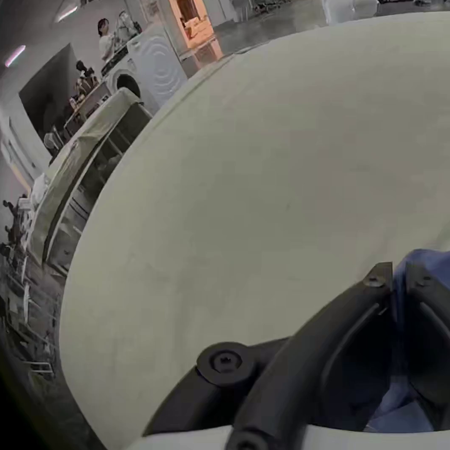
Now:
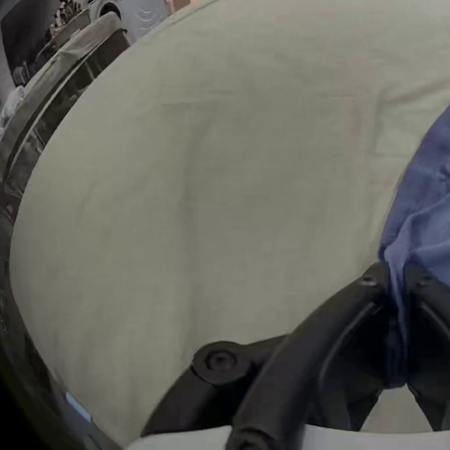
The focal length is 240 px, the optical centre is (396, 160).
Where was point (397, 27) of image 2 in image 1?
[398, 96]
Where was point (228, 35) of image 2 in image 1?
[210, 139]
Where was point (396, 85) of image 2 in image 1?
[392, 236]
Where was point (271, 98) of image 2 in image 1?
[243, 269]
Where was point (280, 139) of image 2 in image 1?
[258, 340]
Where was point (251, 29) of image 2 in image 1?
[232, 128]
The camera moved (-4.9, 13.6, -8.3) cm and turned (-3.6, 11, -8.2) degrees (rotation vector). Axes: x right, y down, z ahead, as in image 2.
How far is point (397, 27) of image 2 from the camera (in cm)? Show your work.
Match in image 1: (398, 96)
Lens distortion: too large to triangulate
Depth: about 41.8 cm
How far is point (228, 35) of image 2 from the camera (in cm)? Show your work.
Match in image 1: (210, 139)
Lens distortion: too large to triangulate
Depth: about 34.9 cm
